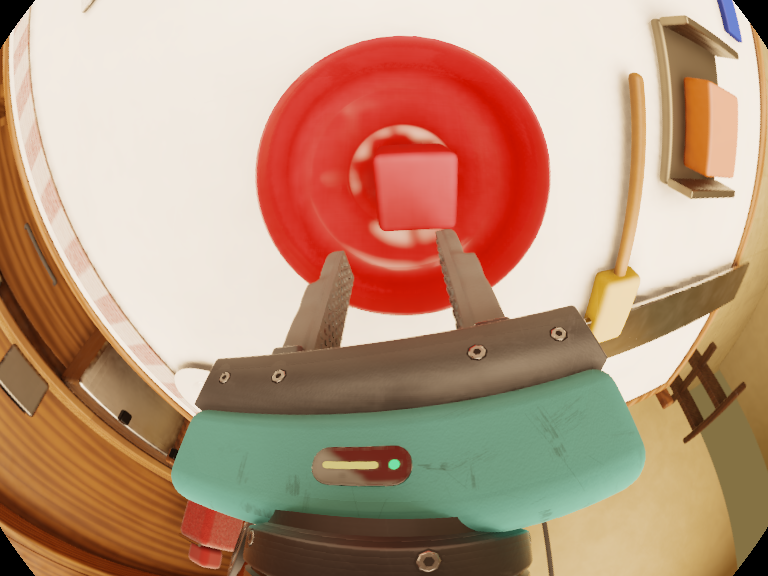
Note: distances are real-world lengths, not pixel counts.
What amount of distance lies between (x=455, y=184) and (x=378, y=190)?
0.149ft

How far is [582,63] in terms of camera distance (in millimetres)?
124

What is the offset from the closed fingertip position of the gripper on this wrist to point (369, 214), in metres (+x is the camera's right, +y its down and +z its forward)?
(-0.016, -0.040, 0.061)

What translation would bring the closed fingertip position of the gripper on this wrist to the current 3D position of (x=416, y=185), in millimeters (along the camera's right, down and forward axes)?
(14, -41, -2)

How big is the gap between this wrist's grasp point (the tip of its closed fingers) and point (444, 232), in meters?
0.032

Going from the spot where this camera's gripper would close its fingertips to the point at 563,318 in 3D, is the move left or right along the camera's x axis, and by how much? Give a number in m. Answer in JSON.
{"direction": "right", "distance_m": 0.040}

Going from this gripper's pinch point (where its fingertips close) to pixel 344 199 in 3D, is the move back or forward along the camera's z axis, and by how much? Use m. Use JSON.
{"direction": "forward", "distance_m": 0.051}

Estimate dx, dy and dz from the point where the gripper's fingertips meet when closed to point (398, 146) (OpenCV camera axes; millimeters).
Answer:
(5, -76, 14)

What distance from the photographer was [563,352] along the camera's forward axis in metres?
0.050

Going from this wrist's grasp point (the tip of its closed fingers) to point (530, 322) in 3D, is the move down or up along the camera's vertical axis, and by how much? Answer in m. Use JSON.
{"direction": "down", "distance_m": 0.027}

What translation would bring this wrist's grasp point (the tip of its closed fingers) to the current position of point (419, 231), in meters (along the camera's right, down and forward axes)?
(0.024, -0.028, 0.066)

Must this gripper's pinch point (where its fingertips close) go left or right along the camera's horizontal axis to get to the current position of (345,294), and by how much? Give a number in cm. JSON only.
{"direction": "left", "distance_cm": 2.4}

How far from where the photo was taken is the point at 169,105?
0.151 m

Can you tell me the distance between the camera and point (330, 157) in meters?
0.180

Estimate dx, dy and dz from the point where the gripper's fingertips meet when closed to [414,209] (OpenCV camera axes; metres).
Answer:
(0.013, -0.029, 0.007)

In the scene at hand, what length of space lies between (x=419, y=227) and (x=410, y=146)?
2.19 inches

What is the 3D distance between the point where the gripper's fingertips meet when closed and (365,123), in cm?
10.0

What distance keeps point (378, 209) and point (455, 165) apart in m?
0.053

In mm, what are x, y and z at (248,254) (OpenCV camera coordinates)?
(-133, -33, 244)

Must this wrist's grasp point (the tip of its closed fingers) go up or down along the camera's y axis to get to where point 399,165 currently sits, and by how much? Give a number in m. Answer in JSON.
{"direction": "up", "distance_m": 0.050}
